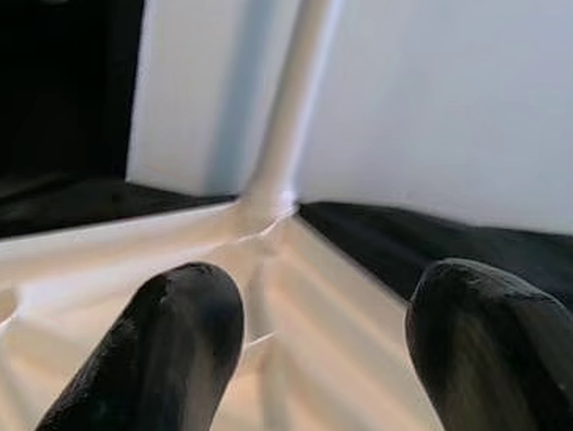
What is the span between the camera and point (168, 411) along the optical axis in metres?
0.065

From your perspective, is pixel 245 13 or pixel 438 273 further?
pixel 245 13

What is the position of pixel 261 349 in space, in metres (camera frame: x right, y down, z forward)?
(-0.017, 0.092, 0.431)

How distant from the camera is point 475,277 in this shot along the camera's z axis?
0.084m

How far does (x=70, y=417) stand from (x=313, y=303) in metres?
0.435

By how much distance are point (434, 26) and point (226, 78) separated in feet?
0.663

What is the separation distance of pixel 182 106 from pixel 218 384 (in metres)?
0.546

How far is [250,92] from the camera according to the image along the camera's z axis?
2.023ft

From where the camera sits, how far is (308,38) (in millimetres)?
476

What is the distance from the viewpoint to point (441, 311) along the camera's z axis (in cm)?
8.8

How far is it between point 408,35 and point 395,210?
0.624 feet

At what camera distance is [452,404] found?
3.38 inches

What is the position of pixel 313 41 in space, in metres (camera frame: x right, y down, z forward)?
(0.019, -0.125, 0.476)

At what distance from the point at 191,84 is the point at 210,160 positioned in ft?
0.255

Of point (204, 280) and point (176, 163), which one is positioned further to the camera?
point (176, 163)

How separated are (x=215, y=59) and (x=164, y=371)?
21.82 inches

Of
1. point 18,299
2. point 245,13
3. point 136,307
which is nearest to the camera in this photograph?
point 136,307

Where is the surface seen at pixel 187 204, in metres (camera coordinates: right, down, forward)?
(-0.100, -0.010, 0.643)

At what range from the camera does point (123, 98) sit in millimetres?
600

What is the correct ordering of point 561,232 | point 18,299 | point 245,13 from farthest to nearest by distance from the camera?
point 561,232 → point 245,13 → point 18,299

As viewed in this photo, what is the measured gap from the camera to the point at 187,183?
2.126ft

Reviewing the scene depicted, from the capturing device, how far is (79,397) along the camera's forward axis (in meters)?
0.066
